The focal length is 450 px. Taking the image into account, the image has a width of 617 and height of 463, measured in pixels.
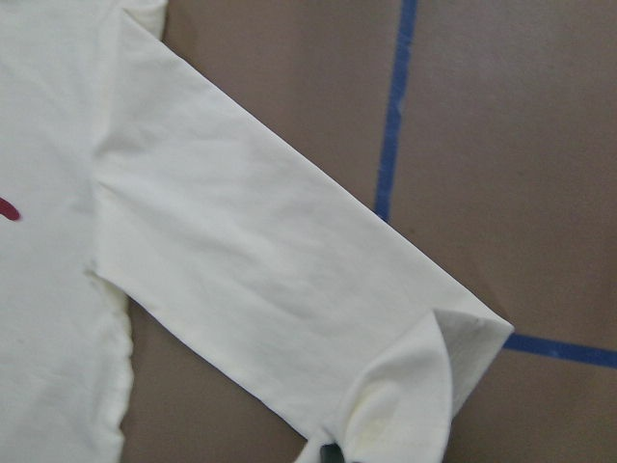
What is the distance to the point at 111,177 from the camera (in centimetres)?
32.0

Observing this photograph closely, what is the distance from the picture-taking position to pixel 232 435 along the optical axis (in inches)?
11.81

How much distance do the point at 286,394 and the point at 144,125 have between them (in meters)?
0.212

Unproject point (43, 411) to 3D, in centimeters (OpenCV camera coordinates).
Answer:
(-19.6, 13.3, 32.7)

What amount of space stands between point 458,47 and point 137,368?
12.02 inches

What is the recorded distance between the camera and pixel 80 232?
0.318m

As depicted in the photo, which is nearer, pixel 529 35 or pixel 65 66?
pixel 529 35

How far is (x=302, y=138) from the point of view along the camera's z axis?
0.981 ft

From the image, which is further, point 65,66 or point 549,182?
point 65,66

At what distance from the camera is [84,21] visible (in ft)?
1.103

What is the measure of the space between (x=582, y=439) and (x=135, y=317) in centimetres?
29.5

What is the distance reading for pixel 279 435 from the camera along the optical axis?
29.4cm

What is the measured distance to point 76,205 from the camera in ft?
1.053

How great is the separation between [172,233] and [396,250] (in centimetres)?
15.5

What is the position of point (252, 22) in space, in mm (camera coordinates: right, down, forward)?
(-40, -144, 310)

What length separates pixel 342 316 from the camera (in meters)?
0.286

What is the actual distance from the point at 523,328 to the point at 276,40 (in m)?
0.245

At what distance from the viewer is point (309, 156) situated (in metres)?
0.297

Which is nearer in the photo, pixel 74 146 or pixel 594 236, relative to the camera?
pixel 594 236

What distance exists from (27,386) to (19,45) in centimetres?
26.1

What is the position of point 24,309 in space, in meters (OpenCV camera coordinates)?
(-0.212, 0.059, 0.330)
